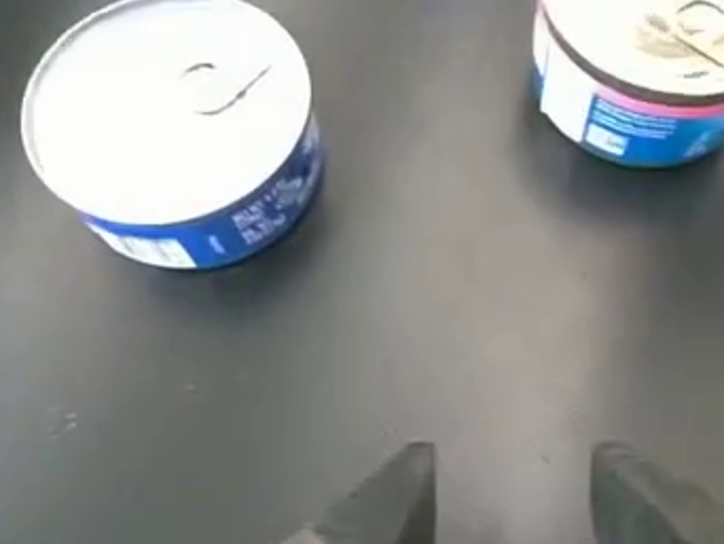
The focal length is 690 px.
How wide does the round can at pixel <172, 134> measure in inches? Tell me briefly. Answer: My estimate is 3.6 inches.
